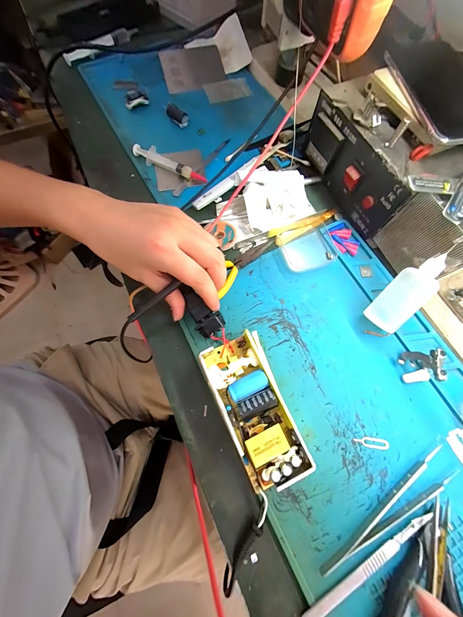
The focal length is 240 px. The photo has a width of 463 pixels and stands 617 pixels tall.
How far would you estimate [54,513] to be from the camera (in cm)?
26.0

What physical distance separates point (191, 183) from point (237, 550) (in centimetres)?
39.8

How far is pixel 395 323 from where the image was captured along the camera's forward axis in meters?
0.247

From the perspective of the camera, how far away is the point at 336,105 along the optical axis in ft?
0.844

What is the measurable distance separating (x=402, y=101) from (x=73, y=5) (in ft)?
1.866

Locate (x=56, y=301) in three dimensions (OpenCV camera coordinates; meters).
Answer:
(-0.777, -0.030, 1.061)

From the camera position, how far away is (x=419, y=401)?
0.241 m

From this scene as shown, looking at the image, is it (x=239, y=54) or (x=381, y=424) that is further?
(x=239, y=54)

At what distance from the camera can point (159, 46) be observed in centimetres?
39.8

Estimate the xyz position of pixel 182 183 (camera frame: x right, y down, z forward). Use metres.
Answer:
(-0.068, -0.174, 0.330)

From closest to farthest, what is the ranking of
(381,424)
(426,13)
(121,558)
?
(381,424), (426,13), (121,558)

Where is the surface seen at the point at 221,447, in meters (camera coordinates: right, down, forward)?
(-0.010, 0.133, 0.227)

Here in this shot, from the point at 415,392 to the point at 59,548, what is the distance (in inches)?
15.86

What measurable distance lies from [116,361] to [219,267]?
313 mm

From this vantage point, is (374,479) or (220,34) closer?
(374,479)

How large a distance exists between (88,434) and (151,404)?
0.383ft

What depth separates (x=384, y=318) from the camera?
0.251m

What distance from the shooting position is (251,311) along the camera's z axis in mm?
272

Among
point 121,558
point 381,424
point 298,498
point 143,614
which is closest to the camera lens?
point 298,498

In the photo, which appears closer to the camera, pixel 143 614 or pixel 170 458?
pixel 170 458

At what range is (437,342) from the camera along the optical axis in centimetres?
25.9

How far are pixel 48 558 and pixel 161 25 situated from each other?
2.598ft

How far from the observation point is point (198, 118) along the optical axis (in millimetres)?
369
